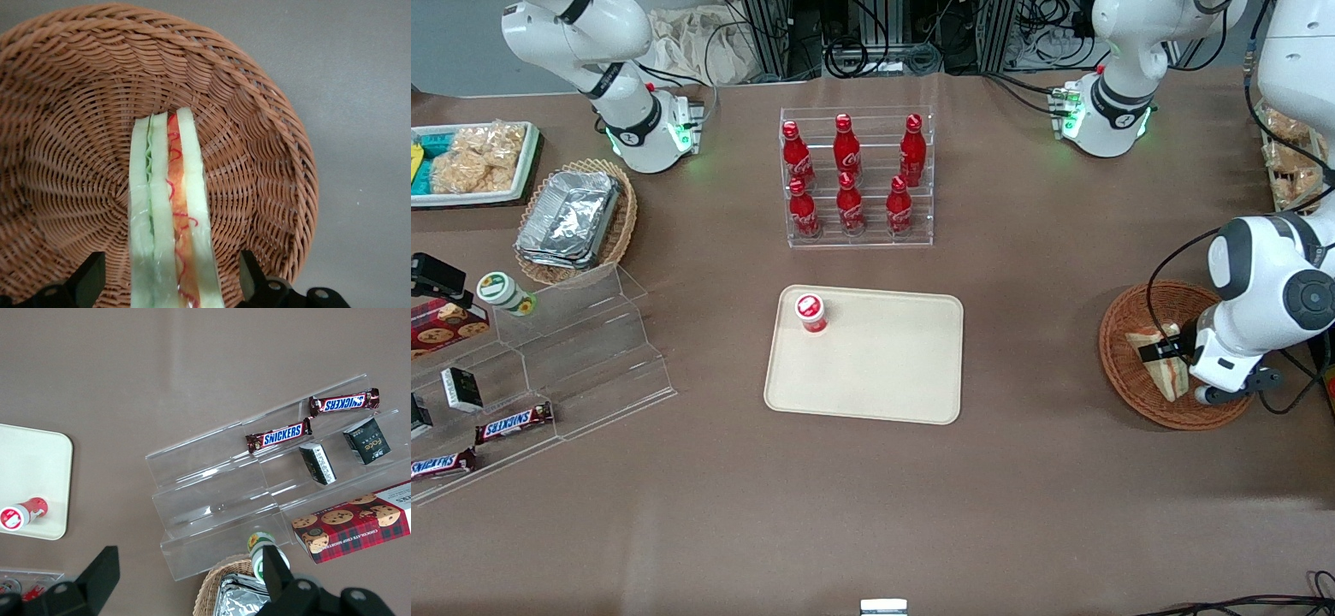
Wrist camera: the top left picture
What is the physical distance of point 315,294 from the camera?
9.9cm

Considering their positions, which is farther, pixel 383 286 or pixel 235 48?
pixel 383 286

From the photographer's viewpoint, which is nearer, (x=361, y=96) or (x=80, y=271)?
(x=80, y=271)

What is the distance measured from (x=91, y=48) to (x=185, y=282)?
0.164 m

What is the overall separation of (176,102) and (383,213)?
22.7cm

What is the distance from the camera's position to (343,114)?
21.9 centimetres

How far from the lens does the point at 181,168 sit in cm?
16.0

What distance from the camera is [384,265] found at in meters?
0.260

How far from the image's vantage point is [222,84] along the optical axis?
0.577 ft

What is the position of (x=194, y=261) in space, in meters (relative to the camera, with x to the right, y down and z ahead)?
(-0.007, 0.058, 0.139)

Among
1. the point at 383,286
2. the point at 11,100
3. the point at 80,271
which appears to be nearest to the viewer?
the point at 80,271

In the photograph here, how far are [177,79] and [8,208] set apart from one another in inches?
7.42

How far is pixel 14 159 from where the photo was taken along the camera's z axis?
0.216 meters

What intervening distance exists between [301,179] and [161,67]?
13.2cm

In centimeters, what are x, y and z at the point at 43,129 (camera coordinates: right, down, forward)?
(-14.1, -2.4, 21.4)

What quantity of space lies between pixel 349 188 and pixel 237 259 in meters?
0.128

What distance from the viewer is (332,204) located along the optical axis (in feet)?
0.793

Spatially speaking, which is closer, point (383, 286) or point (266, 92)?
point (266, 92)

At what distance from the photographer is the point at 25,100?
0.639 ft

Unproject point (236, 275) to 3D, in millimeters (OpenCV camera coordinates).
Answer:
(28, 113, 237)

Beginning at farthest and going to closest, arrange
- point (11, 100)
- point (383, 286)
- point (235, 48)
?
1. point (383, 286)
2. point (11, 100)
3. point (235, 48)

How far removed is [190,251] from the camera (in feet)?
0.462

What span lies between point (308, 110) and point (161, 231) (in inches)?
6.32
